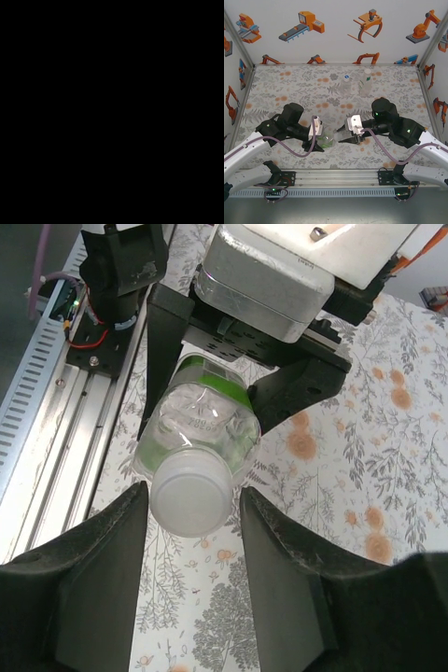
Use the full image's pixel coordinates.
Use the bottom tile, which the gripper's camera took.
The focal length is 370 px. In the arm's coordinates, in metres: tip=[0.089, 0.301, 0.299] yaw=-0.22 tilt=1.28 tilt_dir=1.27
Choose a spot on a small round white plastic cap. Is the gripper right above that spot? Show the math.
Small round white plastic cap: at (192, 497)
Where the gripper would land: (193, 494)
Offset right in the image ≈ -0.003 m
Offset up in the image ≈ -0.003 m
Image right, in the arm's axes = (cos(yaw), sin(yaw)) = (cos(-0.22), sin(-0.22)) = (0.976, -0.218)
Image up, in the arm's axes = (-sin(yaw), cos(yaw)) = (0.218, 0.976)
Move = offset right × image right + offset up × image up = -0.003 × (0.976, -0.218) + (-0.003) × (0.218, 0.976) = (-0.004, -0.002) m
New position = tip + move = (0.089, 0.301) + (-0.004, -0.002) = (0.085, 0.299) m
Length of the move = √((-0.004)² + (-0.002)²) = 0.004 m
Lined up (within 0.02 m)? 0.004 < 0.02, so yes
